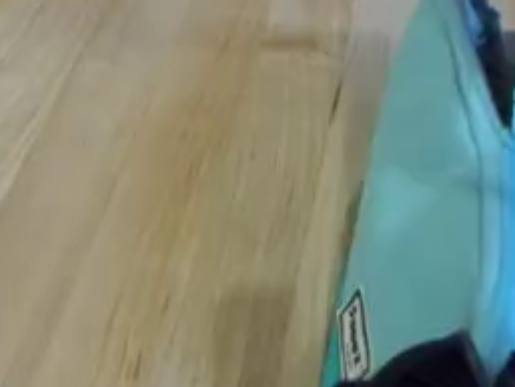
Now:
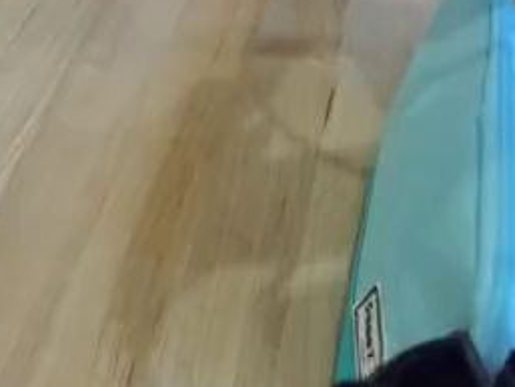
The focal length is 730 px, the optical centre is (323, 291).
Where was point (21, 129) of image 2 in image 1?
[29, 123]
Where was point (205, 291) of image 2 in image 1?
[211, 284]
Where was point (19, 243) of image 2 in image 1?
[27, 235]
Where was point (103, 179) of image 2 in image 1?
[111, 172]
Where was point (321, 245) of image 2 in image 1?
[328, 241]
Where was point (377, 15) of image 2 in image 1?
[384, 10]
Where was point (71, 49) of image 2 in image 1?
[79, 43]
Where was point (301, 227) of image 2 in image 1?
[307, 221]
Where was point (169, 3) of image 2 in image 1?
out of view
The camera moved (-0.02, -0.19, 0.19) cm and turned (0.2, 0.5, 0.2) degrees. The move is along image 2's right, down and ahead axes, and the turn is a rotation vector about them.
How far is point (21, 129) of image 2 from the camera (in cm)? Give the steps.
Same point in image 1: (29, 123)
Lens distortion: small
Corrected for the turn = (29, 123) rotated by (-0.2, -0.5, -0.2) degrees = (21, 126)
Parallax in y = 126 - 129 = -3 px, too small to triangulate
Depth by eye ≈ 35.4 cm
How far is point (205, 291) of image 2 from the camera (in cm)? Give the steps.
Same point in image 1: (211, 284)
Lens distortion: small
Corrected for the turn = (211, 284) rotated by (-0.2, -0.5, -0.2) degrees = (204, 287)
Parallax in y = 287 - 291 = -4 px, too small to triangulate
Depth by eye ≈ 30.9 cm
